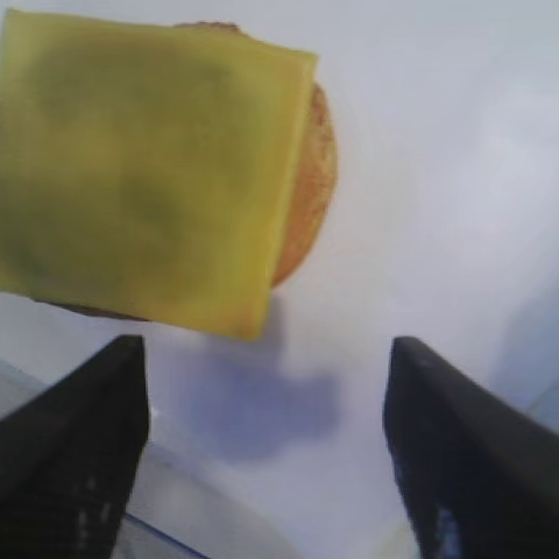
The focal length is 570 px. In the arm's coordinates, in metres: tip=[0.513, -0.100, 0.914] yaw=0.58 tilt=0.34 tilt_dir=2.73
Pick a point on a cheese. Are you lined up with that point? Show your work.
Cheese: at (144, 142)
Where the gripper would land: (308, 311)
Offset right in the image ≈ -0.042 m
Offset up in the image ≈ 0.054 m
Image right, in the arm's axes = (cos(yaw), sin(yaw)) = (cos(0.58), sin(0.58)) = (0.836, 0.548)
Image up, in the arm's axes = (-sin(yaw), cos(yaw)) = (-0.548, 0.836)
Move = offset right × image right + offset up × image up = -0.042 × (0.836, 0.548) + 0.054 × (-0.548, 0.836) = (-0.065, 0.022) m
Target = tip + move = (0.513, -0.100) + (-0.065, 0.022) = (0.448, -0.078) m
Length of the move = √((-0.065)² + 0.022²) = 0.069 m
Lined up (within 0.02 m)? 0.069 ≥ 0.02, so no
